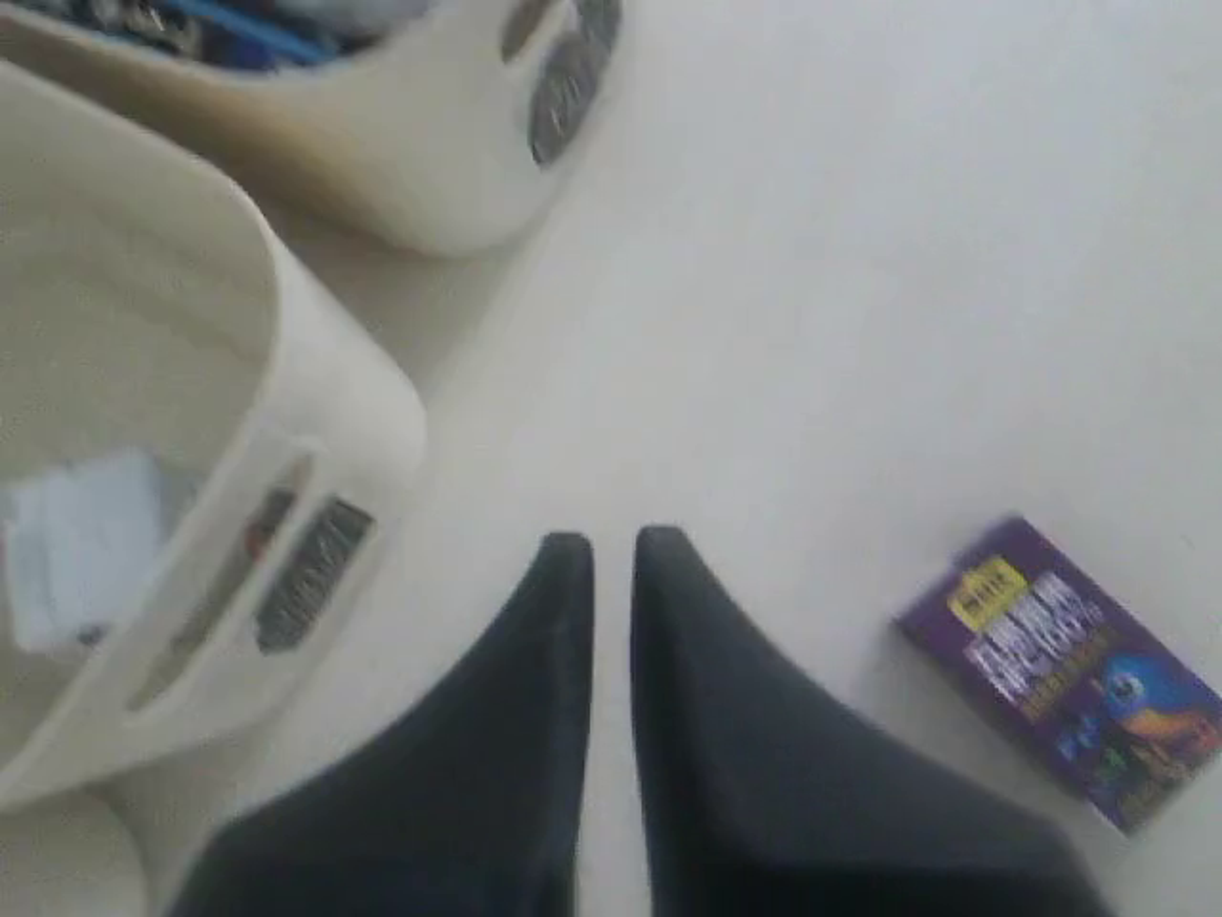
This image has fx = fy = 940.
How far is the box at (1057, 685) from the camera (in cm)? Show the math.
Actual span ~ 4.8 cm
Endpoints: (1013, 734), (1125, 612)
Apparent span = sqrt((1125 - 1013)**2 + (734 - 612)**2) = 166 px
Depth = focal length * actual span / apparent span = 940 * 4.8 / 166 = 27.2 cm
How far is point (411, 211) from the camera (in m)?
0.319
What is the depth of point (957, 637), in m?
0.279
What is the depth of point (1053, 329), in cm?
32.9
